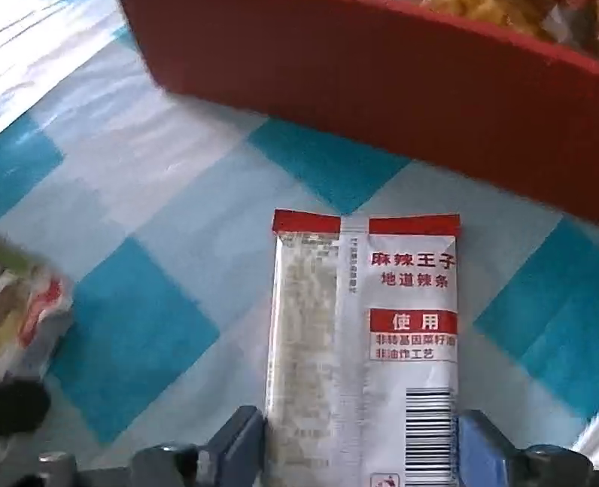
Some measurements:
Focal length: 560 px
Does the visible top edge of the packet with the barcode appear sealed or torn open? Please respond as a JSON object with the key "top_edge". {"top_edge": "sealed"}
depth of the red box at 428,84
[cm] About 16.5 cm.
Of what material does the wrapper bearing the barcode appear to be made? Thin plastic film
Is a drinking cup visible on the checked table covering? No, none is visible.
